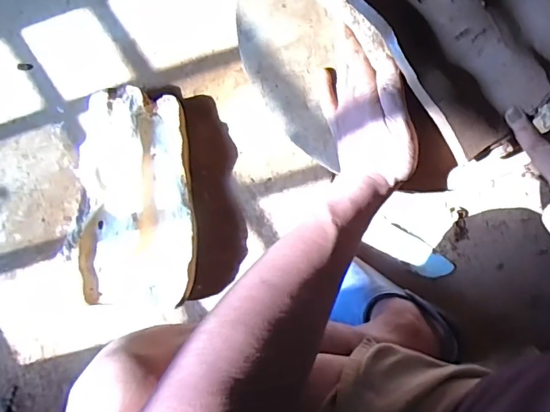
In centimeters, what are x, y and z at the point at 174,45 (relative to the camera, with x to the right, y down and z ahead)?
(-17.1, -28.7, 83.6)

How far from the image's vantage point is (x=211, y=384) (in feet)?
0.97

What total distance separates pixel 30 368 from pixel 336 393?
69.5cm

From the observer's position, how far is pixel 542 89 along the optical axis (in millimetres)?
388

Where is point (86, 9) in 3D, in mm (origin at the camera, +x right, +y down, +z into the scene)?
(-339, -367, 886)

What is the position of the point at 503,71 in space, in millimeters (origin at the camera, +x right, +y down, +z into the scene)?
(214, -126, 404)

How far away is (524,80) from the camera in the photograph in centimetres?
39.6

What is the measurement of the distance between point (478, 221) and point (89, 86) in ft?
2.35

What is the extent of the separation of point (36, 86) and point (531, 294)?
36.21 inches

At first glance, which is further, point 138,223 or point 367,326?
point 138,223

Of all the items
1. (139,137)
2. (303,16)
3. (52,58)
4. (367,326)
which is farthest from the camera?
(52,58)

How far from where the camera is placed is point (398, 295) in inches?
26.31

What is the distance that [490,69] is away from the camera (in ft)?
1.35

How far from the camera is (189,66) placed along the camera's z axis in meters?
0.83

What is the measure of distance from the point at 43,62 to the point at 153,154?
1.017 feet

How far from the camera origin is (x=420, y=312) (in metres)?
0.64

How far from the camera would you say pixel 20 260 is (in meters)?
0.94

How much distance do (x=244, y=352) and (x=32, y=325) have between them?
764 millimetres

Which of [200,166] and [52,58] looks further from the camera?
[52,58]

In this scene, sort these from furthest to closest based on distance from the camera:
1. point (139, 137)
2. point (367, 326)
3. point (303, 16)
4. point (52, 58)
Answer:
point (52, 58)
point (139, 137)
point (367, 326)
point (303, 16)

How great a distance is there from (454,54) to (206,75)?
500mm

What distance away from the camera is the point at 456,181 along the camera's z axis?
71.0 cm
